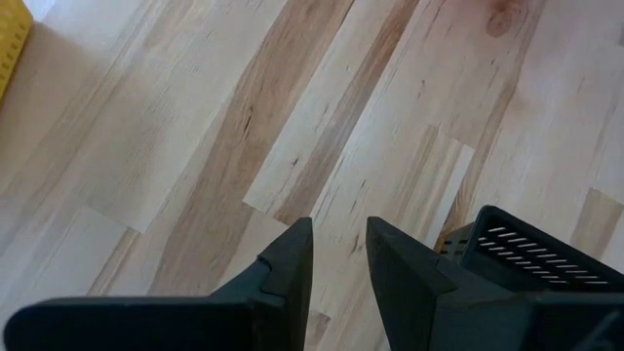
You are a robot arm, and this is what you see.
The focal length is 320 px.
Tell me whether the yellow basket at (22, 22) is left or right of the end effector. left
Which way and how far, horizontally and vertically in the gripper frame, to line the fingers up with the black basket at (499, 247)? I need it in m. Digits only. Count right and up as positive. (+0.109, -0.055)
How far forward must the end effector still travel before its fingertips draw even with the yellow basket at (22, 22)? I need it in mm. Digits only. 125
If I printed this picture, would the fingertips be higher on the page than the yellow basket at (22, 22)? no
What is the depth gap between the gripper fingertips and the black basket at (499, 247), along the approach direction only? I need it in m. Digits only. 0.079
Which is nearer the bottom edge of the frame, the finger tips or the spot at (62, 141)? the finger tips
